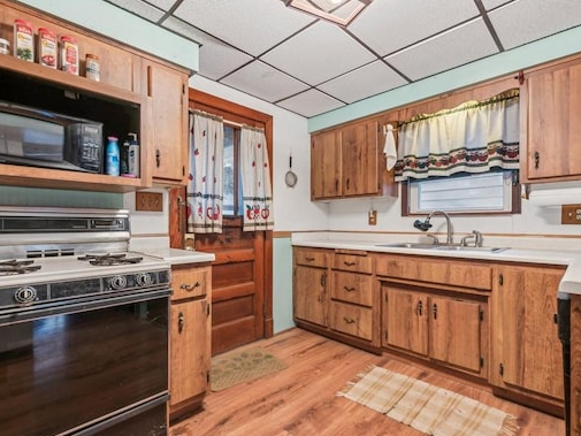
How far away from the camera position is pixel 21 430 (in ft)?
3.67

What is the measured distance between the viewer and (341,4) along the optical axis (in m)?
1.57

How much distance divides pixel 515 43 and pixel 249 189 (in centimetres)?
225

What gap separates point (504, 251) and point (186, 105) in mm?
2355

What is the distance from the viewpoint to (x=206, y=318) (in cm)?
182

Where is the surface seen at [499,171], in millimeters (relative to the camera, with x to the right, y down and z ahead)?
(1643, -357, 2462)

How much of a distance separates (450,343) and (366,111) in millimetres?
2177

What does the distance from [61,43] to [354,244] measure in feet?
7.92

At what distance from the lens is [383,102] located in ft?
9.72

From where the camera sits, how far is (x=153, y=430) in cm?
148

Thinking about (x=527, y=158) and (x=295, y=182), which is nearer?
(x=527, y=158)

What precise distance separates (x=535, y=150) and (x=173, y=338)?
2513mm

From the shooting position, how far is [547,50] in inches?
82.0

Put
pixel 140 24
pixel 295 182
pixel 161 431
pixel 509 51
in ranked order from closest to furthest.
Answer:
pixel 161 431
pixel 140 24
pixel 509 51
pixel 295 182

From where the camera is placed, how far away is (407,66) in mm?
2470

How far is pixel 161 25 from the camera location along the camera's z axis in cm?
198

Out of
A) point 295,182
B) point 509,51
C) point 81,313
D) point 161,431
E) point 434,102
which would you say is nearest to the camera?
point 81,313

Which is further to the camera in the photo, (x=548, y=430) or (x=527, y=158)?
(x=527, y=158)

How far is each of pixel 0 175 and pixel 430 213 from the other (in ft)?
9.31

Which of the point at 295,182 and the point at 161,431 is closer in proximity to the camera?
the point at 161,431

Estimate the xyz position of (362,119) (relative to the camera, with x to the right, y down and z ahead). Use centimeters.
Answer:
(72, -98, 314)

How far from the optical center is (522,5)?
5.88 ft

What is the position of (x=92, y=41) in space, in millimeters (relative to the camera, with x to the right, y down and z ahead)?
(-1092, -967, 1736)
